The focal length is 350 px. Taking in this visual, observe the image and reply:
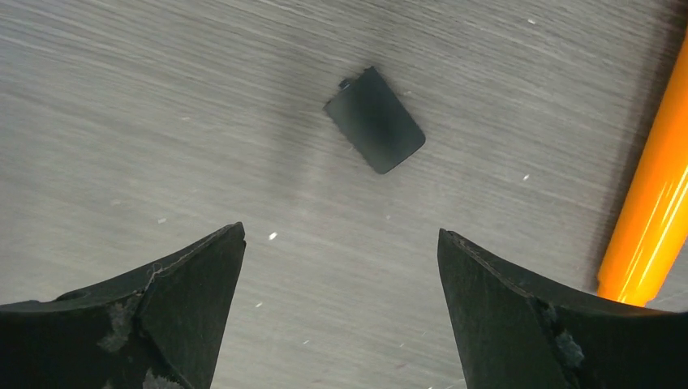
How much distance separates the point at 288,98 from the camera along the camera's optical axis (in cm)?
21.4

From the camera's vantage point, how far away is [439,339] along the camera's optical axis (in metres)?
0.273

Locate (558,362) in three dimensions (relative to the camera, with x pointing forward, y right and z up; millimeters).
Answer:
(65, 40, -31)

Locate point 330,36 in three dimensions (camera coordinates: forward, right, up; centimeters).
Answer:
(20.0, -0.9, 9.1)

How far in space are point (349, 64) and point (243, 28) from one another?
0.064 m

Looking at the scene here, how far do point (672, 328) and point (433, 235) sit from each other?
0.645 feet

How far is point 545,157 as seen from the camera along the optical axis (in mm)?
218

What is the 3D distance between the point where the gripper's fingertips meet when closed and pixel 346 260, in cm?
10.8

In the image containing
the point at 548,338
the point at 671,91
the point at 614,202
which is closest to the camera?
the point at 548,338

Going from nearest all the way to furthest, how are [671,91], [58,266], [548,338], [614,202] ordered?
[548,338] → [671,91] → [614,202] → [58,266]

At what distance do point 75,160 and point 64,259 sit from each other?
0.085m

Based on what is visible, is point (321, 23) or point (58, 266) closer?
point (321, 23)

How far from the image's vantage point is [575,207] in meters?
0.229

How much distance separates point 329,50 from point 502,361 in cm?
17.8

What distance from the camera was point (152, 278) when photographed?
0.288 feet

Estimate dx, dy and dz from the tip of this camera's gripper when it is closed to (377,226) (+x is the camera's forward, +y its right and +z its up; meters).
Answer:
(0.092, 0.025, -0.004)

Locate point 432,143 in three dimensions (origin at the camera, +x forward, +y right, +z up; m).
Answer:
(0.219, 0.054, 0.033)

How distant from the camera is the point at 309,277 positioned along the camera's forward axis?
0.852ft

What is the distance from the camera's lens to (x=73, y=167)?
23.9 centimetres

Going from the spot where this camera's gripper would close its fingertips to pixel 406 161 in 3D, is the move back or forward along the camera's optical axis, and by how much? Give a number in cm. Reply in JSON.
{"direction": "forward", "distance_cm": 7.5}

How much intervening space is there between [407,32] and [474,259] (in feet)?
0.474

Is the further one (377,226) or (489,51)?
(377,226)

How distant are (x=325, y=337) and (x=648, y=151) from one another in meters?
0.249

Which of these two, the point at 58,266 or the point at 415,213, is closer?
the point at 415,213

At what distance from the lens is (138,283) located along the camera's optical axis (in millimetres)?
84

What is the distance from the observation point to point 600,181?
22.1 centimetres

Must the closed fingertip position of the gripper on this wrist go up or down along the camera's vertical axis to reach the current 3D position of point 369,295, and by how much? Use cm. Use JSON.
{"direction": "down", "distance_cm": 5.8}
